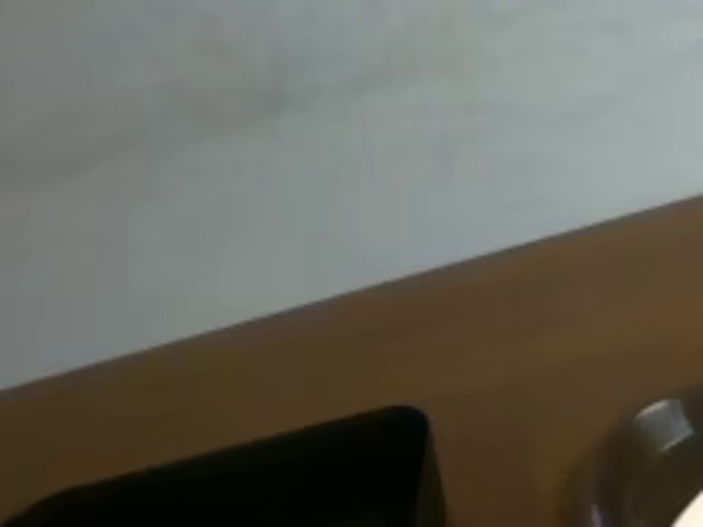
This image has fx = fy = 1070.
Q: What is the distance between the camera and the point at 593,499? Give it in m.
A: 0.37 m
Q: How far away from the viewer does the point at 50,18 sit? Give it in m.
A: 0.62 m
Q: What is the depth value of the point at 227,201? Give it in m.
A: 0.64 m
Q: Looking at this photo, what's the depth of the point at 358,518? Give it in m.
A: 0.43 m
